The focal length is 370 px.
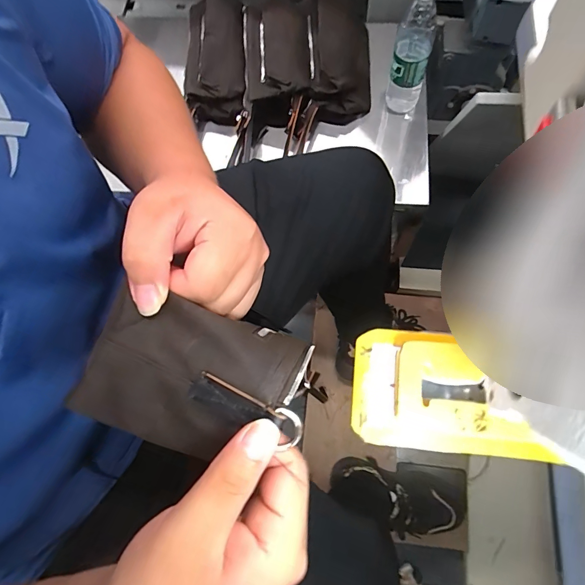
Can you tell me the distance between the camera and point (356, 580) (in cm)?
39.2

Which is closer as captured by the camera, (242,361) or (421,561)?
(242,361)

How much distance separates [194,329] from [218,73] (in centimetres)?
67.4

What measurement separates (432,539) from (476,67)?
40.45 inches

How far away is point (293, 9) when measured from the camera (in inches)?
29.37

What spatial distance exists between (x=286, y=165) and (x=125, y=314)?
40.8 centimetres

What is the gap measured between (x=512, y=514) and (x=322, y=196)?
0.81 m

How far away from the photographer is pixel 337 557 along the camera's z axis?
0.41 m

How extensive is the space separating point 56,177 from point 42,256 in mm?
53

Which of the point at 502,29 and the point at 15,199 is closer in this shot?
the point at 15,199

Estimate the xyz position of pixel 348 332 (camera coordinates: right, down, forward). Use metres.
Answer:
(0.125, 0.089, 0.815)

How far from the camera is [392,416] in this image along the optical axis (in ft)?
0.74

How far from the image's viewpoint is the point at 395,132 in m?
0.73

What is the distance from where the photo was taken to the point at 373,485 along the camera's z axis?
0.76 m

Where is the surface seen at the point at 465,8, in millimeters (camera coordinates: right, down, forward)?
(377, -614, 785)

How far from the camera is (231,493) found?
0.18 m

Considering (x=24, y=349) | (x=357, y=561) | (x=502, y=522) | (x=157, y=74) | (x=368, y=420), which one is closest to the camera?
(x=368, y=420)

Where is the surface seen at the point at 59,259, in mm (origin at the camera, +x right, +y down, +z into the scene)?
(-161, -23, 273)

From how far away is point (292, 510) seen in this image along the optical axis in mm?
186

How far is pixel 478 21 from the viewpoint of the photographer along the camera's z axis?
2.190ft

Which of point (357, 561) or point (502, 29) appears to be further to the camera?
point (502, 29)

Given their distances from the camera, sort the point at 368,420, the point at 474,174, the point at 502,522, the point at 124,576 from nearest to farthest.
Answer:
the point at 124,576
the point at 368,420
the point at 502,522
the point at 474,174

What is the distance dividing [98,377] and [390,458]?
0.82 m
